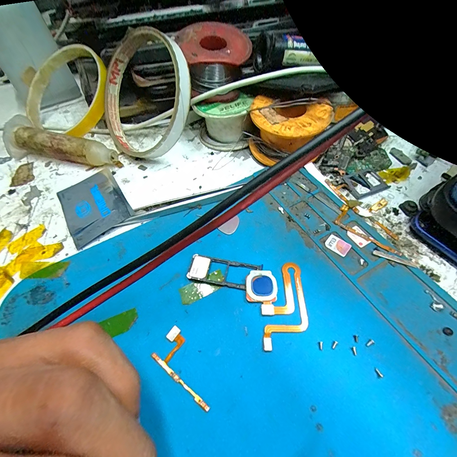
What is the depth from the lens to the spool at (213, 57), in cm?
18.0
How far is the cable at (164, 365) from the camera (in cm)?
11.0
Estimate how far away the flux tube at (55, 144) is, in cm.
19.3
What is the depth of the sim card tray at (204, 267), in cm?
13.3
